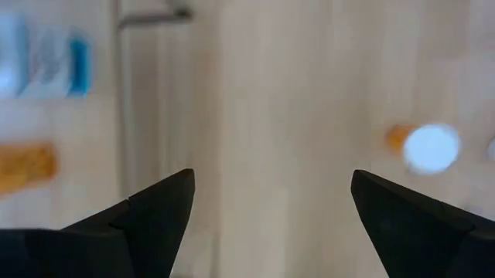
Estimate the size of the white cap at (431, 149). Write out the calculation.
True size ≈ 4.6 cm
Opposite edges: (431, 124), (431, 174)
Apparent size = 174 − 124 = 50 px
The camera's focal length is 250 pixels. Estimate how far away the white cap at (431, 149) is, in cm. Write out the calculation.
Distance from the camera = focal length × true size / apparent size = 250 × 4.6 / 50 = 23.0 cm
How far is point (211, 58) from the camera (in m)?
0.334
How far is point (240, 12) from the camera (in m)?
0.318
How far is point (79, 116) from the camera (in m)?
0.216
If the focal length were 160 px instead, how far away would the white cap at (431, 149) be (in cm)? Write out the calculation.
Distance from the camera = focal length × true size / apparent size = 160 × 4.6 / 50 = 14.7 cm
